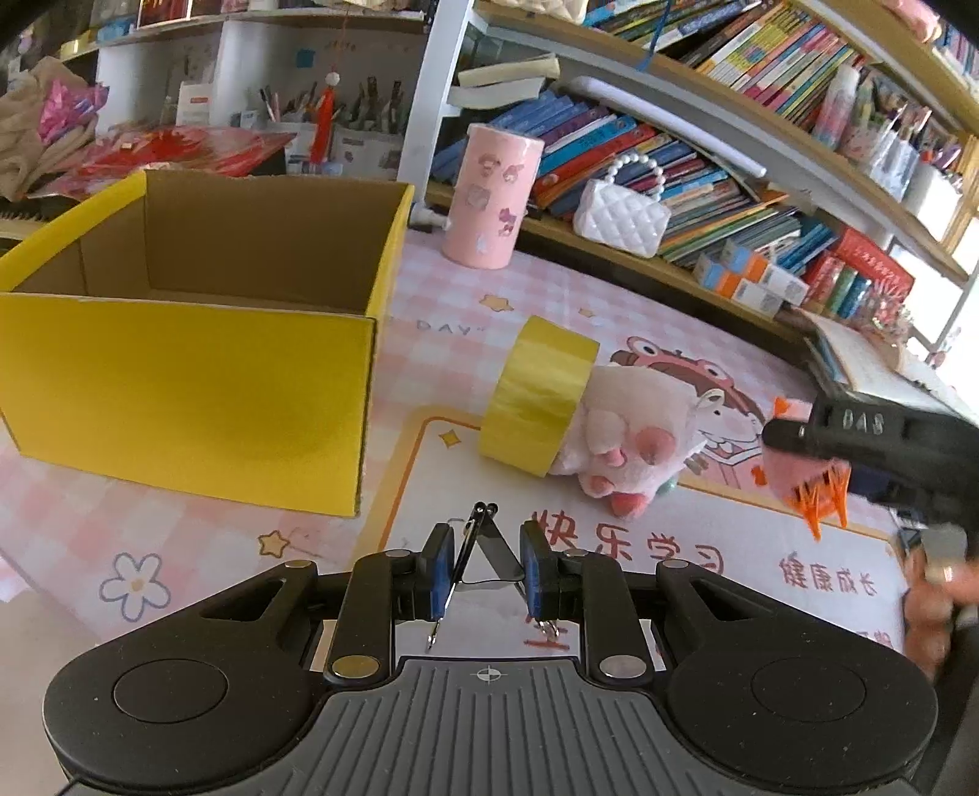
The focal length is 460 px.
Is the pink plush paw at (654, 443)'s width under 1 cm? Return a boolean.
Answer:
False
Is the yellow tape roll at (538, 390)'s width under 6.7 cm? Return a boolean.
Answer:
True
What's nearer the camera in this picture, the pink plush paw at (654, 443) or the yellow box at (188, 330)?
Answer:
The yellow box
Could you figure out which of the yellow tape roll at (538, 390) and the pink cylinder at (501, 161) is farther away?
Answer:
The pink cylinder
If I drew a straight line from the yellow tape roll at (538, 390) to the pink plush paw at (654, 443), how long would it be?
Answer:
About 6.8 cm
